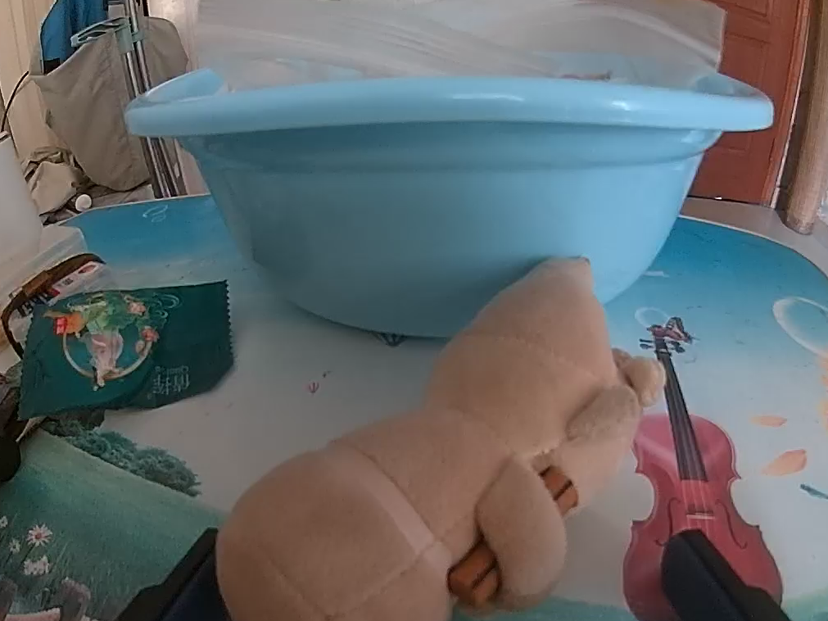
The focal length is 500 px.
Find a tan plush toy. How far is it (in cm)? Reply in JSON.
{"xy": [347, 556], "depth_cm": 7.1}
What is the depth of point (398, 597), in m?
0.072
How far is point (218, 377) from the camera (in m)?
0.165
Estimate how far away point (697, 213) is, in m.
1.543
